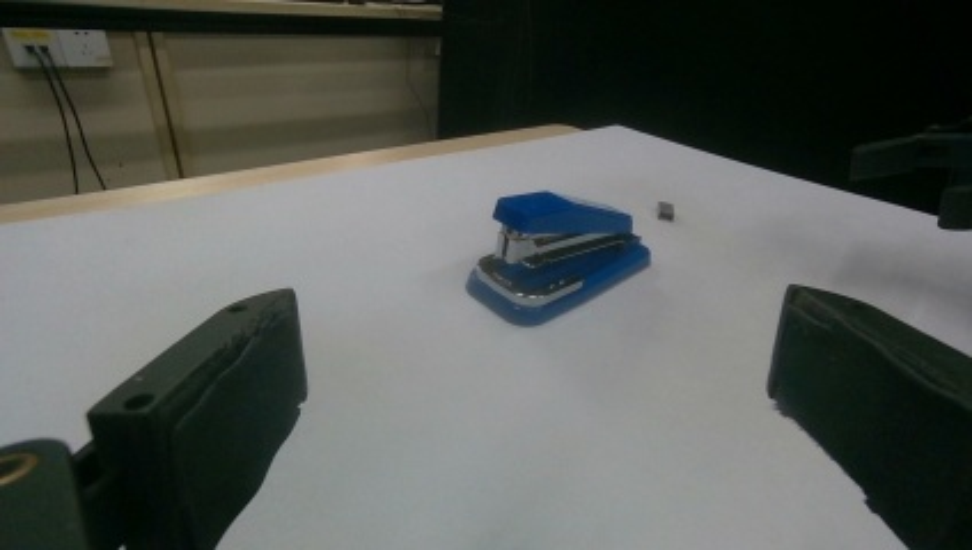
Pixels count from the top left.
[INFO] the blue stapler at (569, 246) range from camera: 30.5 cm
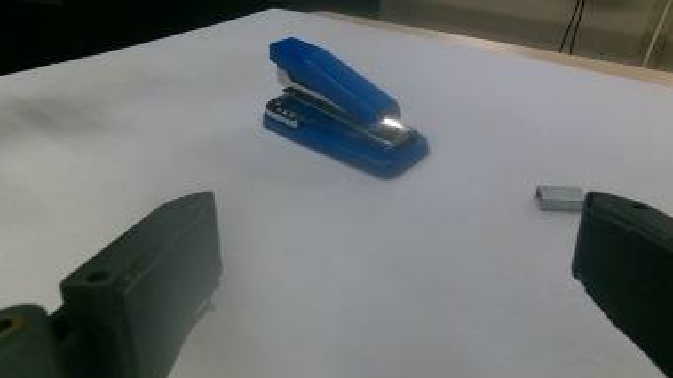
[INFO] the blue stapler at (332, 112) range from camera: 27.0 cm
